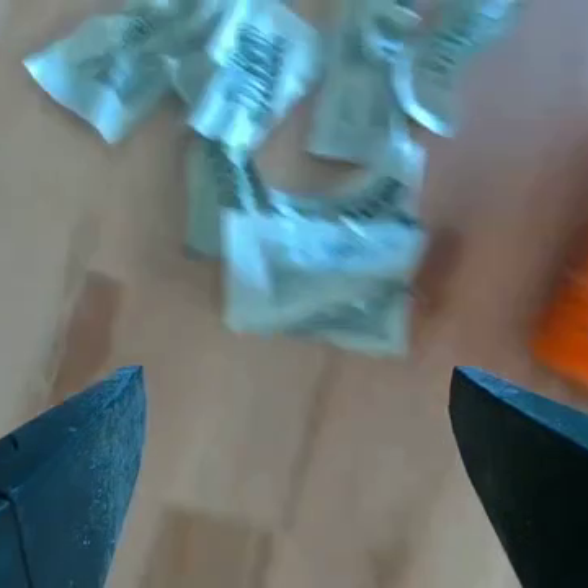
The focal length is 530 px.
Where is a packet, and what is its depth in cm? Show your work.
Pixel: (263, 51)
Edges: (210, 53), (299, 98)
Size in the image = √((299 − 210)² + (98 − 53)²) = 100 px
Real size ≈ 3.1 cm
Depth = focal length × real size / size in the image = 530 × 3.1 / 100 = 16.4 cm
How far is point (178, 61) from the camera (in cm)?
15.6
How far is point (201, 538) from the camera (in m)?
0.169
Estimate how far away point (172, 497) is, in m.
0.166
